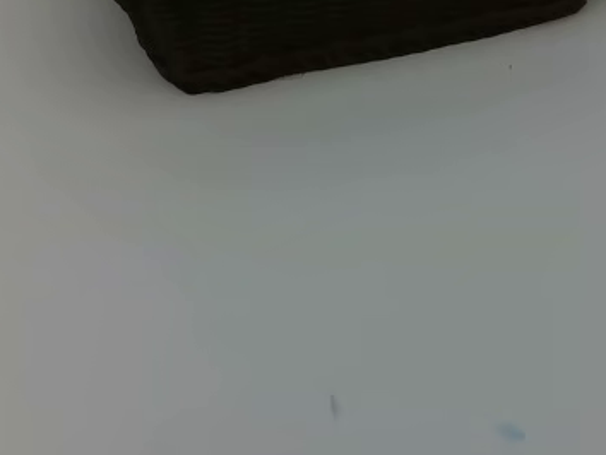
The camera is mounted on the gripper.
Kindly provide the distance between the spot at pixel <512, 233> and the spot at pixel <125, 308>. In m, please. 0.179m
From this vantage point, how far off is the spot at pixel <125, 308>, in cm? 46.0cm
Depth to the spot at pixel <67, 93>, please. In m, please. 0.548m
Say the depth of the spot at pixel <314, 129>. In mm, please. 527mm
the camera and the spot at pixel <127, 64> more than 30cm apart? yes
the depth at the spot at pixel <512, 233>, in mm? 480mm
